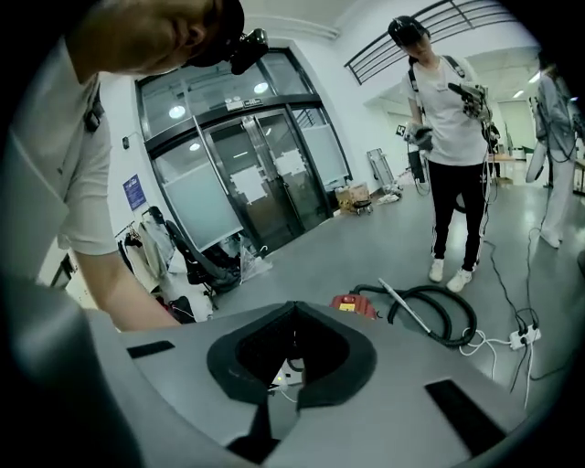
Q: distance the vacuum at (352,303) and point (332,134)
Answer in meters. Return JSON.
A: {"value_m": 3.23}
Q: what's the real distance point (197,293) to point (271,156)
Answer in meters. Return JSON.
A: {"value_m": 2.33}
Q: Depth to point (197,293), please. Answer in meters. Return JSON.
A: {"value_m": 1.46}
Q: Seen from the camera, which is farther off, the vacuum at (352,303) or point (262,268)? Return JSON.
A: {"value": "point (262,268)"}
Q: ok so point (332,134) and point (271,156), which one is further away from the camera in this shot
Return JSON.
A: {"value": "point (332,134)"}
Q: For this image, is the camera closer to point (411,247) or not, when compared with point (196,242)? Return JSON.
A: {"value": true}
